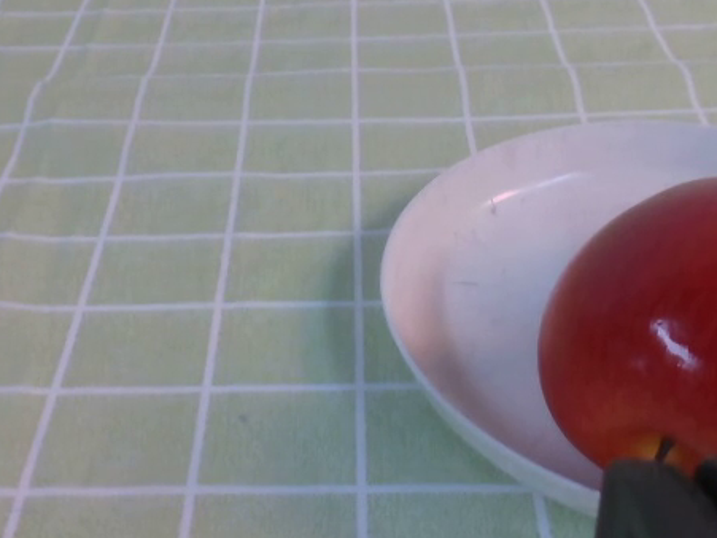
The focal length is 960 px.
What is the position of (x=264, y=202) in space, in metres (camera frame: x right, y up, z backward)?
(-0.037, 0.026, -0.380)

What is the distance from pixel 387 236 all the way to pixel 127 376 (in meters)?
0.112

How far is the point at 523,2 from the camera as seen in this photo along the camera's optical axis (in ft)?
1.690

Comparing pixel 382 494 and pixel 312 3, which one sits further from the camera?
pixel 312 3

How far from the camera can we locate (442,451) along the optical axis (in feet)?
0.921

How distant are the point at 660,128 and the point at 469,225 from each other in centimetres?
8.4

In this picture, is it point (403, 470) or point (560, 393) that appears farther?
point (403, 470)

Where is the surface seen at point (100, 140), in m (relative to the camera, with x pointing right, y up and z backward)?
(-0.112, 0.055, -0.419)

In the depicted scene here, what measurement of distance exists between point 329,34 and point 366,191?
14.1cm

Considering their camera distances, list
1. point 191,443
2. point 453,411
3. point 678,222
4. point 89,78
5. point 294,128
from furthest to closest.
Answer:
1. point 89,78
2. point 294,128
3. point 191,443
4. point 453,411
5. point 678,222

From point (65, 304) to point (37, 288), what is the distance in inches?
0.61

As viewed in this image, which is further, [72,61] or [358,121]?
[72,61]

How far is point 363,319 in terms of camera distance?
0.326 meters

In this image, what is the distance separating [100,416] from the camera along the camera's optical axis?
293 mm

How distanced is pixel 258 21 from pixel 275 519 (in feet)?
1.040

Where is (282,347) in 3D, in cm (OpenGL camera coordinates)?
(-2.5, -2.6, -31.6)

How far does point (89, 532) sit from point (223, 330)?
0.285 feet

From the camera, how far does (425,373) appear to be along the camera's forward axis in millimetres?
277

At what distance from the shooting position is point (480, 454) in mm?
279

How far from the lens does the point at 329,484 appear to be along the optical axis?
0.890 feet

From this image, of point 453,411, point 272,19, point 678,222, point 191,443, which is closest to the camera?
point 678,222

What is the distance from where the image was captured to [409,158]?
0.403 meters

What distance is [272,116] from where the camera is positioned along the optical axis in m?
0.432
